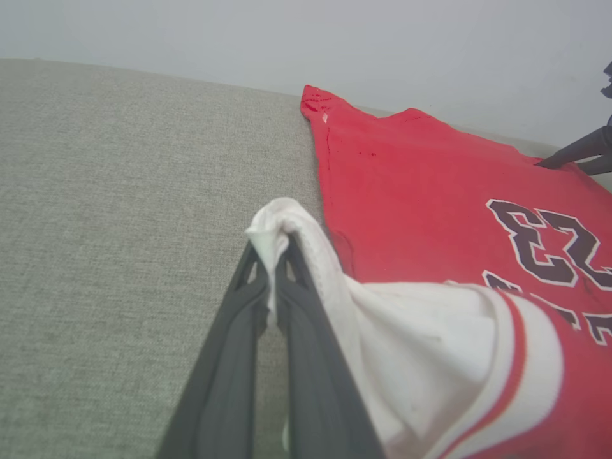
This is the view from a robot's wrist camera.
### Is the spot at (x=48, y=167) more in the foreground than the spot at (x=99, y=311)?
No

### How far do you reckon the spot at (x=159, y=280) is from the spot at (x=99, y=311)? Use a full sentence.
Taking depth into account, the spot at (x=159, y=280) and the spot at (x=99, y=311) are 28 millimeters apart.

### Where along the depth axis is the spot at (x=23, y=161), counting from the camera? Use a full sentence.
The spot at (x=23, y=161) sits 179 millimeters from the camera.

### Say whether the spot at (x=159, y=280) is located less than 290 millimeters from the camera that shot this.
Yes

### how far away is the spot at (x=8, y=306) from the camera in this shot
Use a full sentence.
In camera coordinates, the spot at (x=8, y=306) has a depth of 121 millimeters.

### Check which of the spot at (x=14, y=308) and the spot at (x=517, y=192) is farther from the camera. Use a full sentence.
Between the spot at (x=14, y=308) and the spot at (x=517, y=192), the more distant from the lens is the spot at (x=517, y=192).

